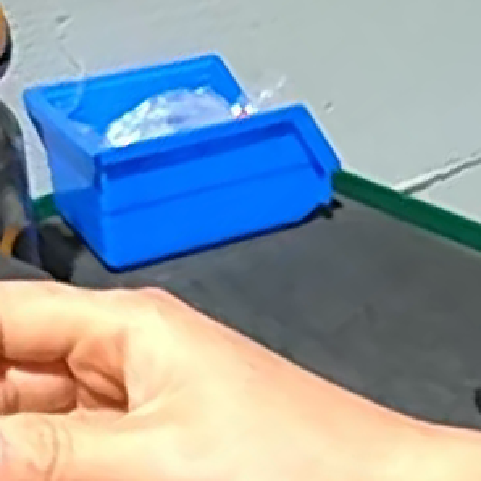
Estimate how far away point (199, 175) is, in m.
0.595
